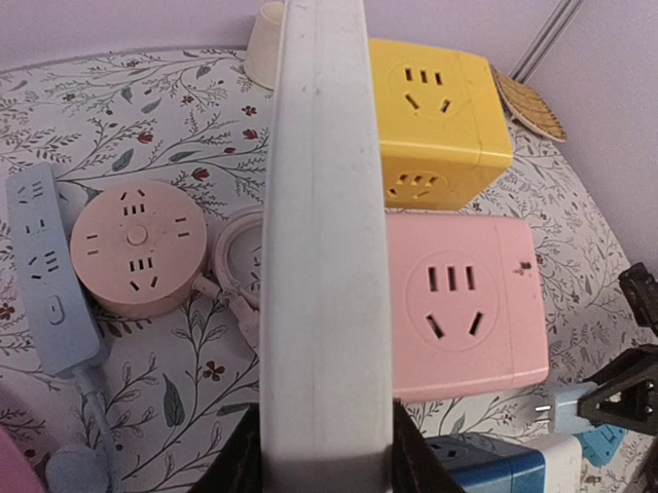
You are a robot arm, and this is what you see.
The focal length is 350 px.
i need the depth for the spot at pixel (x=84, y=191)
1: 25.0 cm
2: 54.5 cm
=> 1
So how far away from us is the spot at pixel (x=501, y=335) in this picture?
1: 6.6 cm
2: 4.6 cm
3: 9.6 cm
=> 3
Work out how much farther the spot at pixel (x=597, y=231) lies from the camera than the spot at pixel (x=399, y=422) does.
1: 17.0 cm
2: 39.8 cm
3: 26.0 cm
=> 2
